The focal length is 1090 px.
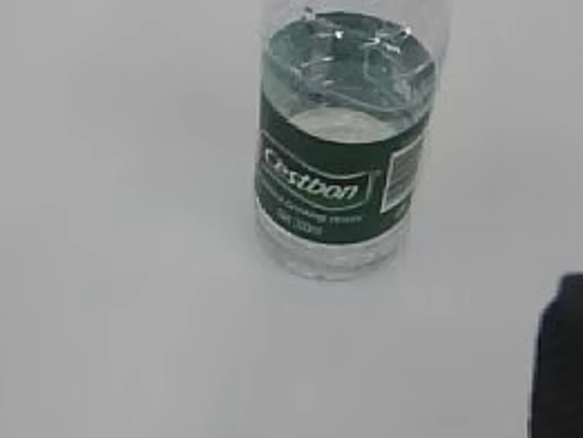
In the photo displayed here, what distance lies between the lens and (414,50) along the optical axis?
32.5cm

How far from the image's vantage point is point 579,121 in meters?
0.463

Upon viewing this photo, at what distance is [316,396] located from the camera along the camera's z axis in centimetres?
37.8

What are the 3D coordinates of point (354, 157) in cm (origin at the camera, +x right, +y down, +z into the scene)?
(2.0, -1.9, 34.7)

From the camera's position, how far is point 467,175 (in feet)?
1.451

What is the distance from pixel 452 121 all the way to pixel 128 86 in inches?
5.44

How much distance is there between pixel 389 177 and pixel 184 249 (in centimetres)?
9.2

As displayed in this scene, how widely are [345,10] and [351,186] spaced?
6.7 cm

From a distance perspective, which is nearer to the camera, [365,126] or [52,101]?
[365,126]

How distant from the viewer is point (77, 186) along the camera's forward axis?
1.403 feet

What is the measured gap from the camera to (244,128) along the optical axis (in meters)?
0.451

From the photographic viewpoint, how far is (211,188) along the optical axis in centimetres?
43.1

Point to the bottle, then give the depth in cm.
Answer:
[349,52], 32.1 cm

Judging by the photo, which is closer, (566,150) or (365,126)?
(365,126)

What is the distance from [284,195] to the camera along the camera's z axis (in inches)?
14.73

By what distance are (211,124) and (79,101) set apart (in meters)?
0.057

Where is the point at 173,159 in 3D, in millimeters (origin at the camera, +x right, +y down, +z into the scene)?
(-48, -24, 439)
